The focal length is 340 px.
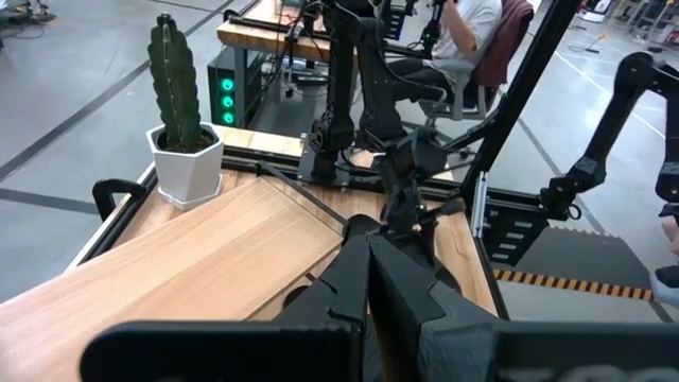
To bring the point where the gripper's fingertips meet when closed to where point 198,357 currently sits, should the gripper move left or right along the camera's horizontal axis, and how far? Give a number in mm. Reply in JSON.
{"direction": "left", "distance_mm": 25}

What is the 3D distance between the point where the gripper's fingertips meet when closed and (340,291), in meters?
0.042

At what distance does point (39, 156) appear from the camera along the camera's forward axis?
79.15 inches

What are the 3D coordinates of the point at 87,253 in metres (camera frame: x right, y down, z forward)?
(-0.430, 0.100, 0.575)

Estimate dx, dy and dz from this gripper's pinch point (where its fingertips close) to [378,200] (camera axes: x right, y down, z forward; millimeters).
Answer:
(82, -4, 753)

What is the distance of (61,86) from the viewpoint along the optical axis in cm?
262.3

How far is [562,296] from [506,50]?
1490 millimetres

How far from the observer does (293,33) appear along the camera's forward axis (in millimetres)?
1742

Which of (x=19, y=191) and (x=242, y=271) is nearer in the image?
(x=242, y=271)

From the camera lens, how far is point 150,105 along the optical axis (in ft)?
8.676

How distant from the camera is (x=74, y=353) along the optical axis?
351 mm

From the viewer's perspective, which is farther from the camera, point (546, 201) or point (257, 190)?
point (546, 201)

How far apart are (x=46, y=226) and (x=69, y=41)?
2.498 meters

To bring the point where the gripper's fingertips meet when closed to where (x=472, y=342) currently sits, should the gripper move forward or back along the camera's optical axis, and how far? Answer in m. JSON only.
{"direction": "back", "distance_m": 0.068}

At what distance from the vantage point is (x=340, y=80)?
0.716 metres

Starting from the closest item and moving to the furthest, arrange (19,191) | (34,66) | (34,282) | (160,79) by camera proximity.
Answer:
1. (160,79)
2. (34,282)
3. (19,191)
4. (34,66)

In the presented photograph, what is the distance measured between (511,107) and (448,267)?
360 mm

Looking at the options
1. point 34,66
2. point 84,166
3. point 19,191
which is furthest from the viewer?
point 34,66

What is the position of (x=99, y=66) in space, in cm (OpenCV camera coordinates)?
(-211.5, -111.4, 296.6)

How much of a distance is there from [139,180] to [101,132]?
1984mm

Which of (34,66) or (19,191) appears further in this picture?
(34,66)

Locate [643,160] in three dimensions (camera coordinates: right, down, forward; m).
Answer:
(3.047, -0.335, 3.429)

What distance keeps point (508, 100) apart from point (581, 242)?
196.7 centimetres

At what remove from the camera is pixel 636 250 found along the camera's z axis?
2320 millimetres

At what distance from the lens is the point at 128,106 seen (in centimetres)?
258.0

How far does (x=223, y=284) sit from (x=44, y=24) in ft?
14.656

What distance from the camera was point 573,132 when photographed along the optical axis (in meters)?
3.558
